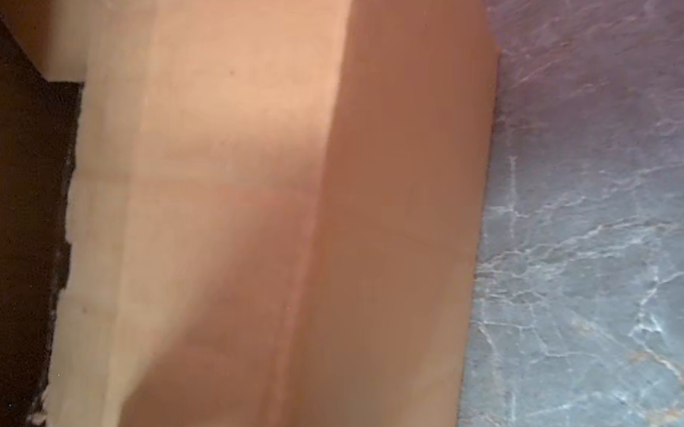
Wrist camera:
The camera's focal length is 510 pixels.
**Estimate the camera's range to point (254, 9).
A: 8.7cm B: 3.6cm C: 5.6cm**
A: 8.7cm

**If you measured straight from point (638, 276) to point (80, 147) with a ruler, what would you get?
A: 19.7cm B: 4.8cm C: 9.7cm**
A: 19.7cm

**Depth comparison between point (80, 147) and point (616, 49): which is farther?
A: point (80, 147) B: point (616, 49)**
B: point (616, 49)

**Find the distance between point (362, 235) and the camera.
A: 9.6cm B: 18.1cm C: 5.1cm D: 33.9cm**
A: 9.6cm

**Tell me how far into the scene point (638, 276) sits, measured from the camera.
A: 32.8cm B: 20.7cm**
B: 20.7cm

**please estimate depth for point (216, 121)
A: 3.2cm B: 1.9cm C: 5.3cm D: 8.9cm**
D: 8.9cm

**What's the depth of point (216, 183) in this frame?
A: 58.2cm B: 8.8cm C: 16.5cm D: 31.0cm**
B: 8.8cm

